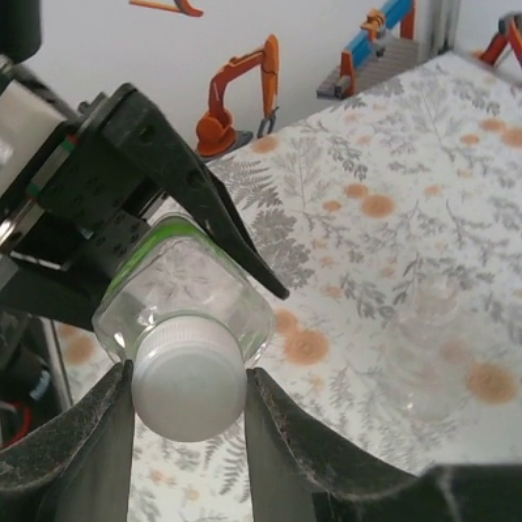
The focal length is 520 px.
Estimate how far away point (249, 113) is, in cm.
82.6
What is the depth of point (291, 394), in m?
0.511
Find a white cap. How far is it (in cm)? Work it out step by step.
Location: (190, 376)
Endpoints: (189, 315), (189, 441)
Span in the image = 441 - 315 = 126 px
Physical span ≈ 3.5 cm
Depth = focal length × physical span / span in the image = 520 × 3.5 / 126 = 14.4 cm
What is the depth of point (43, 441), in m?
0.089
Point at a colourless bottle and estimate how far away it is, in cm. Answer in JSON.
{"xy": [425, 340], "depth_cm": 37.7}
